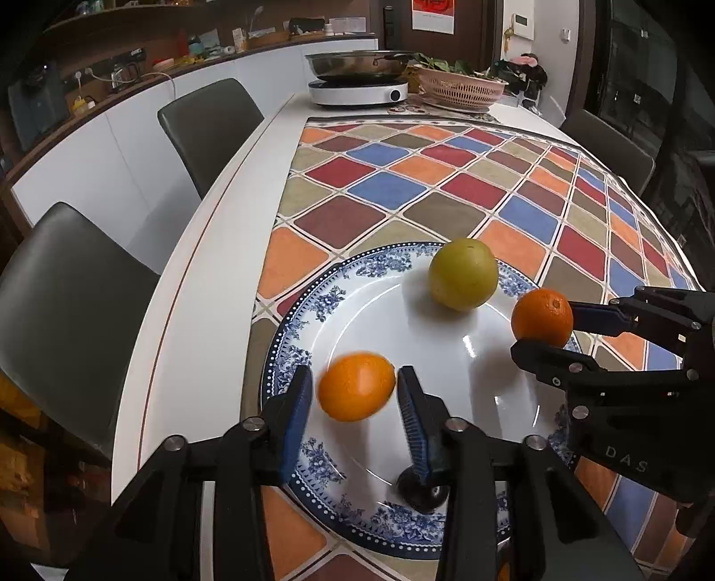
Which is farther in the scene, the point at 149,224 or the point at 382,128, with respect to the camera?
the point at 149,224

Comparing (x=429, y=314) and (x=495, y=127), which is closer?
(x=429, y=314)

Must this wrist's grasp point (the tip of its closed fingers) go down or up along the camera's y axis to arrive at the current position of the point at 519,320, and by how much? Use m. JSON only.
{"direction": "up", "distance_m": 0.026}

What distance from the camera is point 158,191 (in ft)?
2.362

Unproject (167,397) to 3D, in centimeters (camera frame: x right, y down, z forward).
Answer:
(-13.8, 6.8, 16.0)

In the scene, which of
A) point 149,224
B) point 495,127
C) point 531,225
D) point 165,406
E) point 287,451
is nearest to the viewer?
point 287,451

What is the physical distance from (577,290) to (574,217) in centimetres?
14.5

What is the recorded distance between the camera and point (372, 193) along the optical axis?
28.5cm

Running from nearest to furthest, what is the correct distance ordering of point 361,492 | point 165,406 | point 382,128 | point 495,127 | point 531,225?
point 361,492, point 165,406, point 531,225, point 382,128, point 495,127

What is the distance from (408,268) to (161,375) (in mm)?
211

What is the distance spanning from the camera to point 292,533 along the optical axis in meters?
0.110

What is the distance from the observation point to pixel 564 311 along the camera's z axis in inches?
4.64

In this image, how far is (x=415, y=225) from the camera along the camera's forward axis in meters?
0.249

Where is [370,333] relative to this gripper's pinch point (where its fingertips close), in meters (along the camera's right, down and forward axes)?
(0.011, -0.015, 0.050)

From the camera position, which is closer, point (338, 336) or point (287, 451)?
point (287, 451)

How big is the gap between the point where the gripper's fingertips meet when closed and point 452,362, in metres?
0.072

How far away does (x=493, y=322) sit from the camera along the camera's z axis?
0.588 ft

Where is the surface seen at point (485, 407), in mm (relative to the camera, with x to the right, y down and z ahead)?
(80, 63, 147)

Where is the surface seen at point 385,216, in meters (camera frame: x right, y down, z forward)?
(0.030, -0.085, 0.258)

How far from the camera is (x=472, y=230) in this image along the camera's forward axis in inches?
9.58

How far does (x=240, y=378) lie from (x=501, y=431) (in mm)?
170

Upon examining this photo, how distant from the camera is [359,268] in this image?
20.4 centimetres

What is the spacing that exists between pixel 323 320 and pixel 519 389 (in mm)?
139

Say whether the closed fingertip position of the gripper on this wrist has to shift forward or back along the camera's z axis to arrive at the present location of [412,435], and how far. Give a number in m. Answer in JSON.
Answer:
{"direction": "back", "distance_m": 0.047}

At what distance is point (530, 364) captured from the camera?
0.123m

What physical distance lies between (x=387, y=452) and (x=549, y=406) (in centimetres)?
11.0

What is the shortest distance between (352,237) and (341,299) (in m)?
0.076
